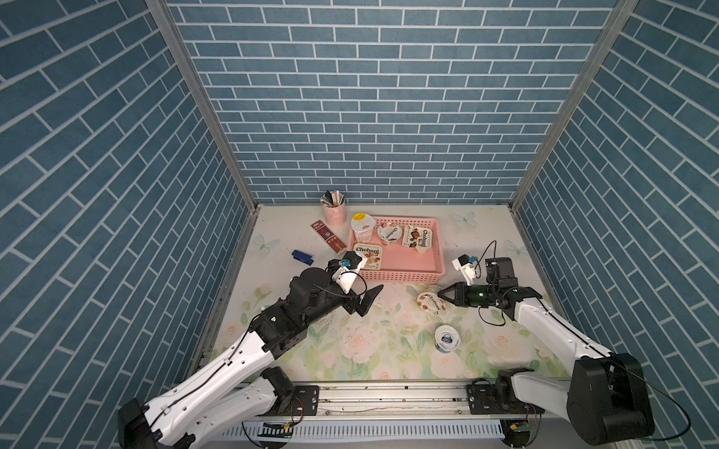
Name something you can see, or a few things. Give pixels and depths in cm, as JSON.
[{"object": "round Chobani yogurt dark", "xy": [388, 233], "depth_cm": 105.9}, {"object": "white yellow yogurt cup", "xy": [363, 224], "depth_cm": 102.6}, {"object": "small blue white yogurt cup", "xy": [447, 338], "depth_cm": 80.8}, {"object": "square Chobani flip chocolate", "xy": [413, 235], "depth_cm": 106.6}, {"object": "pens in cup", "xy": [329, 199], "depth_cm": 111.4}, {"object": "red pencil box", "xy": [331, 239], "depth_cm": 109.3}]
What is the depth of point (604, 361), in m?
0.44
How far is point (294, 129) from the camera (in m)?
0.99
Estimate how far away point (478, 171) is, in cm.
113.0
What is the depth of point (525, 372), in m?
0.66
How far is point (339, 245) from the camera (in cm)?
107.6
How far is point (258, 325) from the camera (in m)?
0.51
